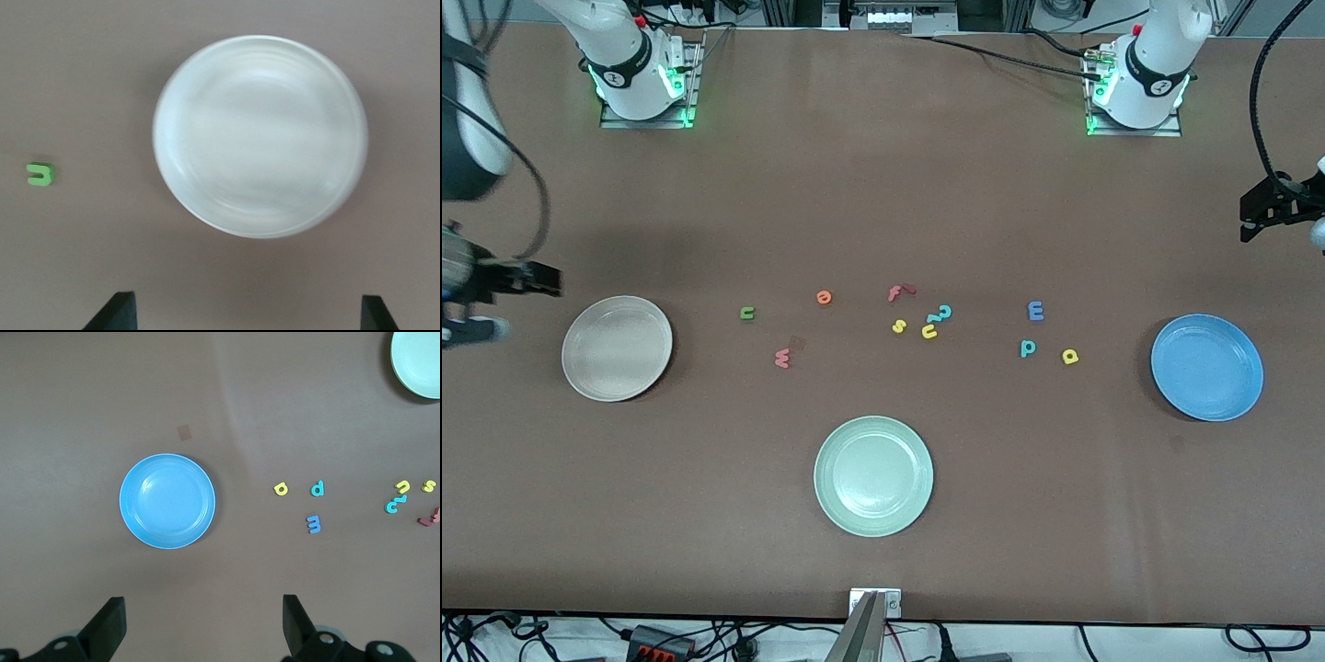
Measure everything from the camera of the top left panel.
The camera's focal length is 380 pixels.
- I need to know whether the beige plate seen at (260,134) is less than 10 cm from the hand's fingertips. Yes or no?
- No.
